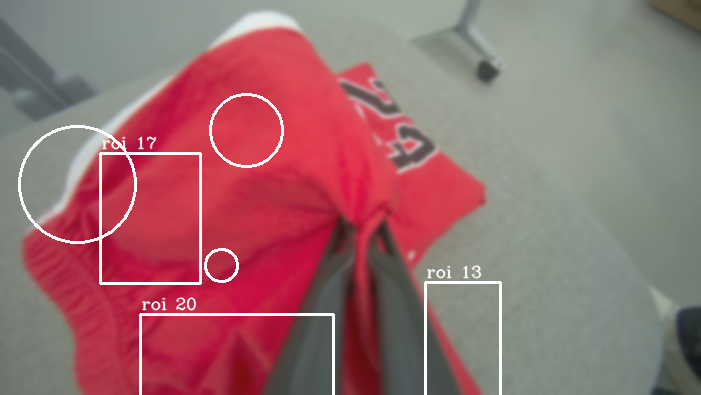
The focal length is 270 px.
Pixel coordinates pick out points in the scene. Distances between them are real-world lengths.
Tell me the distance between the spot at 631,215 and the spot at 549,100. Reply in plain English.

distance from the spot at 631,215 to the spot at 549,100 is roughly 37.0 cm

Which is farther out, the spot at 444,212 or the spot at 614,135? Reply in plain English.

Of the spot at 444,212 and the spot at 614,135, the one farther from the camera is the spot at 614,135.

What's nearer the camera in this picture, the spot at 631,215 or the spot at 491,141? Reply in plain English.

Looking at the spot at 631,215 and the spot at 491,141, what sits nearer the lens is the spot at 491,141.

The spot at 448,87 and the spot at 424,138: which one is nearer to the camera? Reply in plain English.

From the camera's viewpoint, the closer of the spot at 448,87 and the spot at 424,138 is the spot at 424,138.

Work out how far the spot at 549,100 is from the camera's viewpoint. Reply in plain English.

The spot at 549,100 is at a depth of 76.5 cm.

